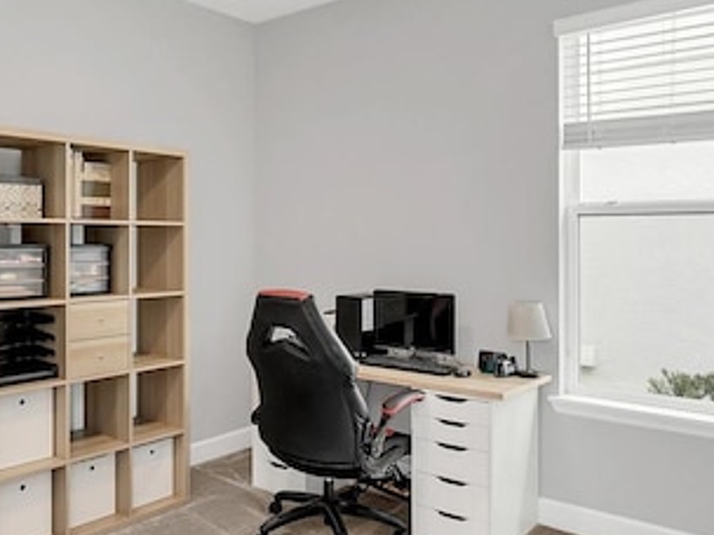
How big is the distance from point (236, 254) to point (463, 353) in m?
1.52

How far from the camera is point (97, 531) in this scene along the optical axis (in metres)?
3.19

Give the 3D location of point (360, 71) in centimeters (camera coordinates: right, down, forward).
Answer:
(0, -112, 425)

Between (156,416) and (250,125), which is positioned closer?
(156,416)

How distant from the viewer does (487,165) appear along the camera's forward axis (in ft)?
12.6

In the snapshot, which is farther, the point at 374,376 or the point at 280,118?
the point at 280,118

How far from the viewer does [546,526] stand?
3.73 m

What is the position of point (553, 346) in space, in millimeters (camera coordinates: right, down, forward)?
(868, 356, 3687)

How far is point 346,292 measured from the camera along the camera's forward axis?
4374 millimetres

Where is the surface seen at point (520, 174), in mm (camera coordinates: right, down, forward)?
(749, -451, 3754)

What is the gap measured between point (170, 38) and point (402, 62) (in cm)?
131

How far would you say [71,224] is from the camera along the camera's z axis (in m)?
3.07

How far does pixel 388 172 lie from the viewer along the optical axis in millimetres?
4175

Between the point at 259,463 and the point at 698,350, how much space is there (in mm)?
2085

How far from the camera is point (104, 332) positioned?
323 centimetres

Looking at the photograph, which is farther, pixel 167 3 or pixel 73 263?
pixel 167 3

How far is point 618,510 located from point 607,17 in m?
2.16

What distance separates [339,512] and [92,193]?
183cm

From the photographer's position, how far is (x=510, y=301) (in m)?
3.81

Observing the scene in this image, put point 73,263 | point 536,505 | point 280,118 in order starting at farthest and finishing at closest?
point 280,118
point 536,505
point 73,263

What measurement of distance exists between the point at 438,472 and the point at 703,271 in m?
1.39

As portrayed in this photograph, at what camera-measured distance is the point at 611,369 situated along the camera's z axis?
3.66 metres

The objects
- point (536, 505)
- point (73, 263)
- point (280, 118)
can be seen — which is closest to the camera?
point (73, 263)
